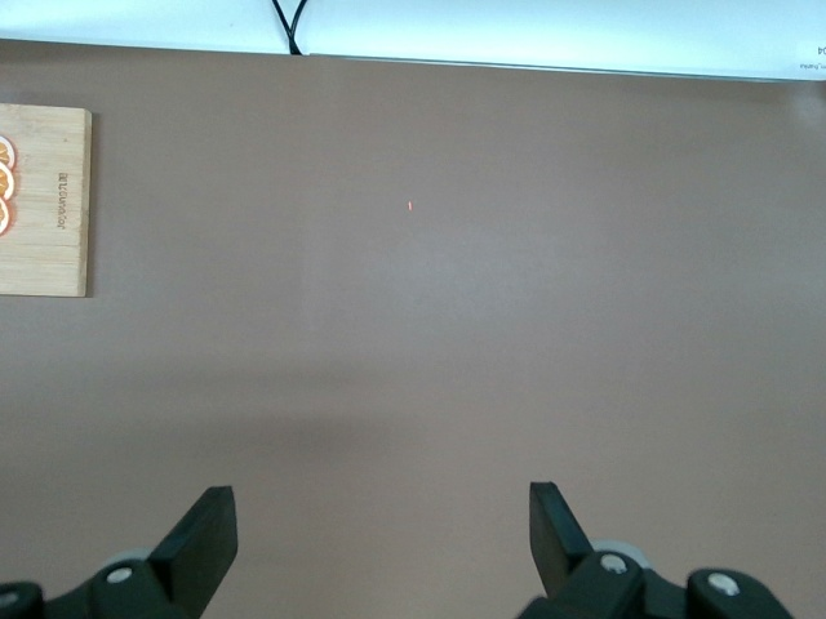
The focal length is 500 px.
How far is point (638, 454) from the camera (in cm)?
67.5
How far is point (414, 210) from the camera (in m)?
0.658
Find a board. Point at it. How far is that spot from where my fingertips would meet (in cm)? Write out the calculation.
Where the fingertips would meet: pixel (383, 493), depth ≈ 16.4 cm
Board: pixel (47, 141), depth ≈ 61.7 cm
Forward = object depth - fingertip depth = 61.7 - 16.4 = 45.3 cm
Right of the fingertips ≈ -44.9 cm
Down from the fingertips ≈ -27.2 cm
Distance = √(forward² + right² + down²) = √(45.3² + (-44.9)² + (-27.2)²) = 69.3 cm
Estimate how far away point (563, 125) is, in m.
0.670
